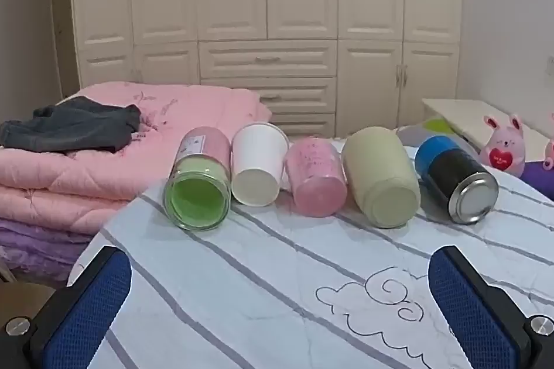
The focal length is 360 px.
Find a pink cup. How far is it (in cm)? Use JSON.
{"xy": [313, 162], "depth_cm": 37.6}
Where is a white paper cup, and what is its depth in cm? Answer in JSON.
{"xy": [260, 147], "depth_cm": 41.0}
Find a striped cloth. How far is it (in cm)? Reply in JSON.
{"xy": [280, 365], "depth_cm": 20.5}
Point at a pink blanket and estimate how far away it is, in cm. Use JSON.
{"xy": [75, 192], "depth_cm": 83.7}
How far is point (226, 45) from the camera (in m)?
1.984
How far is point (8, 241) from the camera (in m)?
0.844
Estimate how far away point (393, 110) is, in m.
2.135
